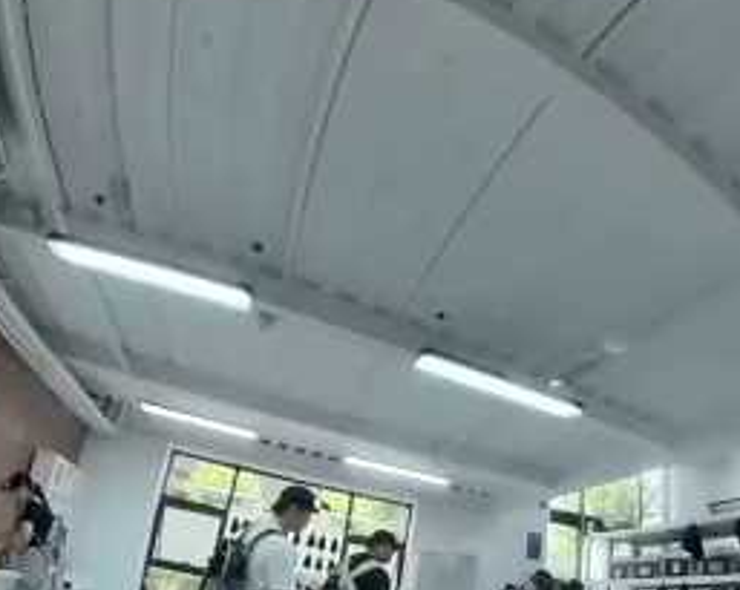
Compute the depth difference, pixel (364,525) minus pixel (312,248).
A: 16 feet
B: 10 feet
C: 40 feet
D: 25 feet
B: 10 feet
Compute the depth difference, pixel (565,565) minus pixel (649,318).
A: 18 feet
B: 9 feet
B: 9 feet
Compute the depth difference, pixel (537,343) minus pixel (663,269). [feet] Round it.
3 feet.
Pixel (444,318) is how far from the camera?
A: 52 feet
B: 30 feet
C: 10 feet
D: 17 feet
C: 10 feet
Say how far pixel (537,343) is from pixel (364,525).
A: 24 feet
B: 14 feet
B: 14 feet
